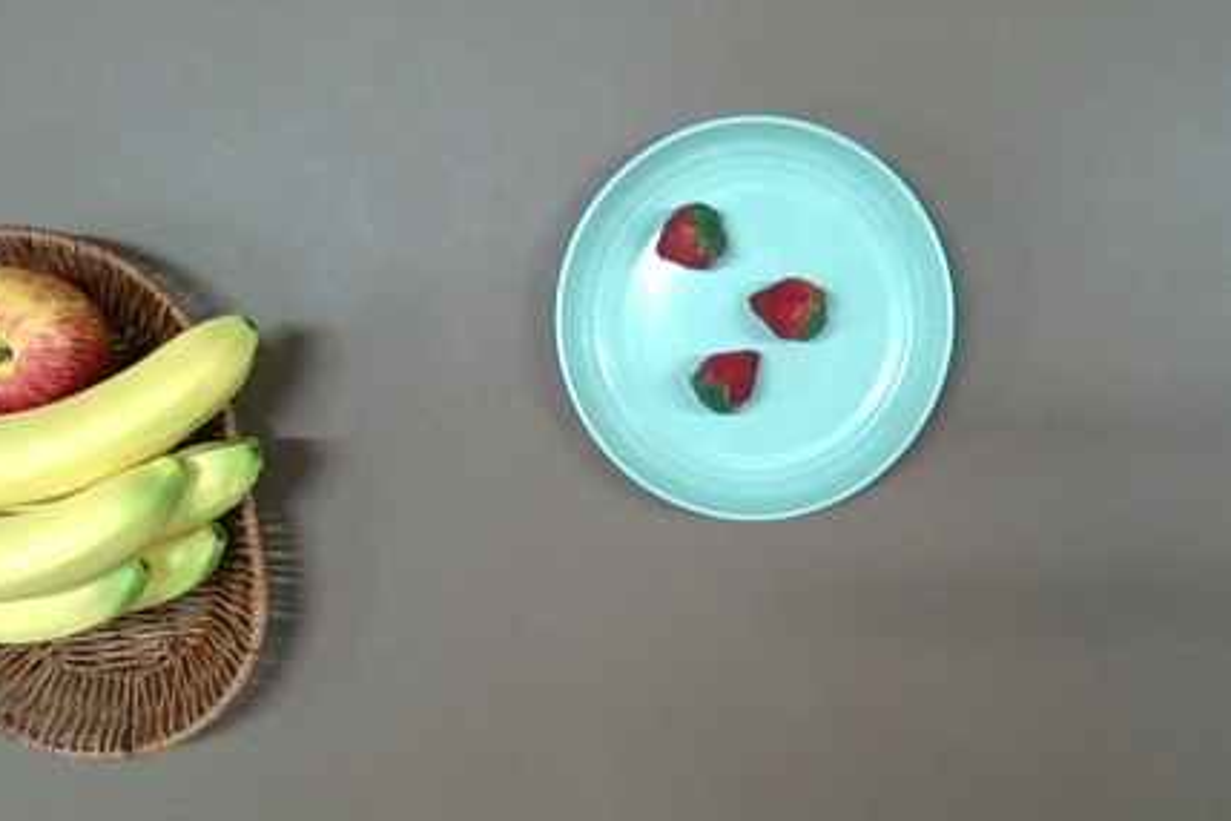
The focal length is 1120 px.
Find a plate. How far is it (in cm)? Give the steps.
Position in the image: (810, 205)
Opposite edges: (756, 116), (756, 518)
Size in the image = 518 - 116 = 402 px
Actual size ≈ 19.8 cm
Depth = focal length × actual size / size in the image = 1120 × 19.8 / 402 = 55.2 cm
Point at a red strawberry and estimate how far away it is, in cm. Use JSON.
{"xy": [695, 242], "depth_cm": 53.7}
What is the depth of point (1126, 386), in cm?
58.2
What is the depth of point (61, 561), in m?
0.506
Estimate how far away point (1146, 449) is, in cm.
58.9
